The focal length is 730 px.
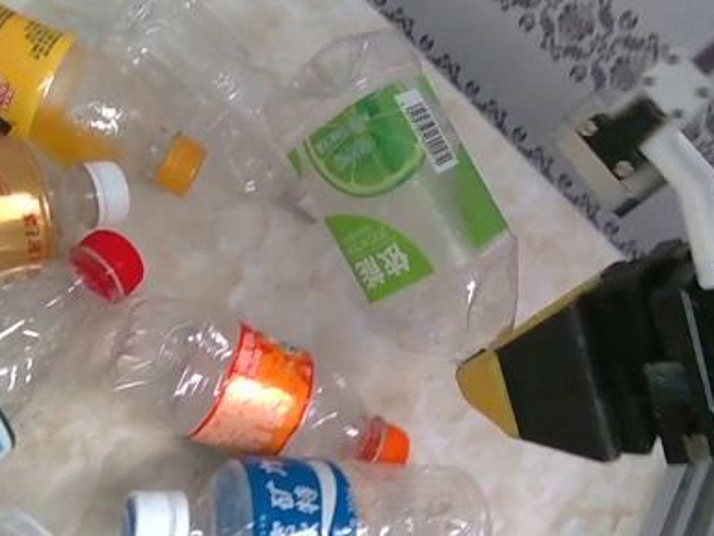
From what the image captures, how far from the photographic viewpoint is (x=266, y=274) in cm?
42.2

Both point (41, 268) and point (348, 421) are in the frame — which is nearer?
point (41, 268)

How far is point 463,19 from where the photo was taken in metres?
0.659

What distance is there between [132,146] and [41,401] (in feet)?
0.452

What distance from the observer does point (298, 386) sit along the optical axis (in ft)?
1.080

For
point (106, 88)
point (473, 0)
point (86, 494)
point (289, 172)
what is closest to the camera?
point (86, 494)

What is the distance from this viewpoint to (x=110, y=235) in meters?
0.334

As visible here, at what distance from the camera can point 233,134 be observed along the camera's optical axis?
409mm

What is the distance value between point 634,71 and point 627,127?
15.78 inches

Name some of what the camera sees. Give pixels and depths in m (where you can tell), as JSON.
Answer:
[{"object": "orange band", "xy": [250, 391]}, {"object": "blue-labelled bottle", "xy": [298, 531], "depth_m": 0.282}]

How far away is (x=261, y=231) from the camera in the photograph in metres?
0.436

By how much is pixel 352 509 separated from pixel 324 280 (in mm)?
169

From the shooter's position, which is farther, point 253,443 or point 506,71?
point 506,71

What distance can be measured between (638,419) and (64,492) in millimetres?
237

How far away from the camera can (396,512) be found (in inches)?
12.49

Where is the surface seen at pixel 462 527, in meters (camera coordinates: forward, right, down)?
(0.322, 0.047, 0.117)

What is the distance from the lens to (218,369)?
1.021 ft

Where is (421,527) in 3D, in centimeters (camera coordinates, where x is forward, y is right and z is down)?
(32.0, 2.9, 11.6)
